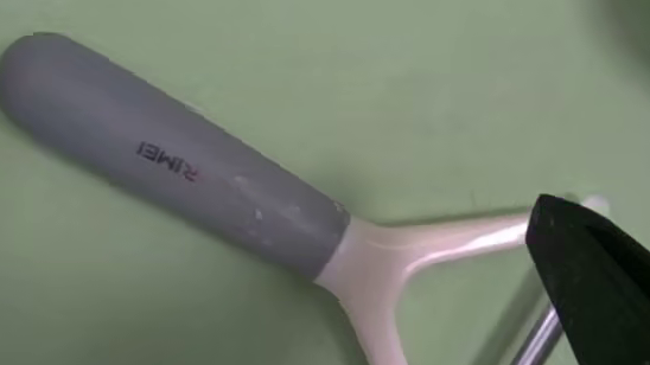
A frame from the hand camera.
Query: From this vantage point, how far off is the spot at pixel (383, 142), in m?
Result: About 0.185 m.
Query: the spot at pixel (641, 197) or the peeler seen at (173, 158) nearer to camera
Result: The peeler seen at (173, 158) is nearer.
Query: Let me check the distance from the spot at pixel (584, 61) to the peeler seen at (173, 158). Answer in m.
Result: Straight line: 0.096 m.
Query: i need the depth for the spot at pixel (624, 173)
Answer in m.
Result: Approximately 0.189 m.
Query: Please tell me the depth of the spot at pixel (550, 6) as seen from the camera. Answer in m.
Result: Close to 0.188 m.
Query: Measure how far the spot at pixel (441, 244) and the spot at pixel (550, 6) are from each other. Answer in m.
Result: Roughly 0.060 m.
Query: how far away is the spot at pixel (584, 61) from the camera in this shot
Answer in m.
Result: Its depth is about 0.189 m.
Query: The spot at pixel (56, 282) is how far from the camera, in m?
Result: It's 0.177 m away.
